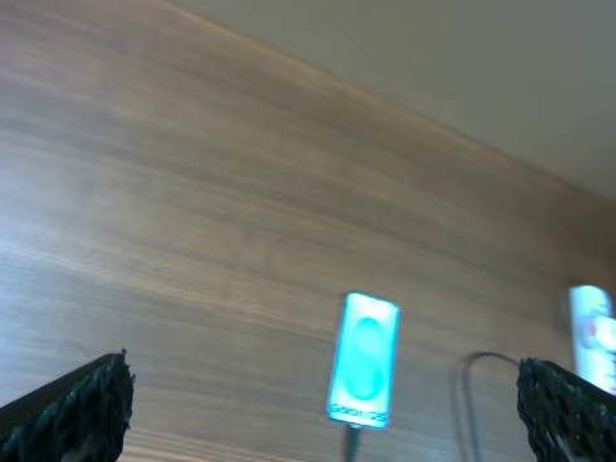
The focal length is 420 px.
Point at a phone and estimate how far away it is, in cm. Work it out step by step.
Position in the image: (359, 402)
Opposite edges: (357, 424), (373, 296)
Apparent span = sqrt((373 - 357)^2 + (424 - 296)^2) = 129 px
Physical span ≈ 14.7 cm
Distance from the camera = focal length * physical span / apparent span = 420 * 14.7 / 129 = 47.9 cm
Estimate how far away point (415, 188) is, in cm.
61.9
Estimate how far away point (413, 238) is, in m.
0.586
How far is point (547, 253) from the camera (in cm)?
68.7
